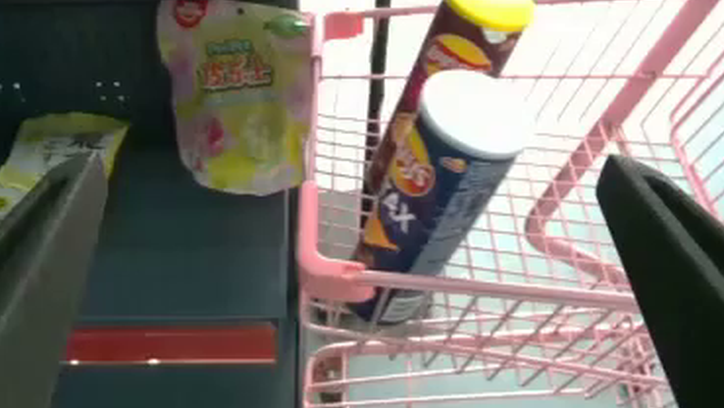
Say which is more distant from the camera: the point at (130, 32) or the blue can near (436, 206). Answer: point at (130, 32)
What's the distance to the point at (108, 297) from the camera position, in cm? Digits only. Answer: 61.5
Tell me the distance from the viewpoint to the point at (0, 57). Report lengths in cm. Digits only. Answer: 69.9
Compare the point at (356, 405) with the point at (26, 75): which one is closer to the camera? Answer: point at (26, 75)
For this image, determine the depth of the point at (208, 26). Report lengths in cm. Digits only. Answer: 63.1
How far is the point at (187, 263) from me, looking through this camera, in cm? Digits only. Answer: 64.9
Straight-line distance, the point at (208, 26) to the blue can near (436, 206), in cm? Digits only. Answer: 35.9
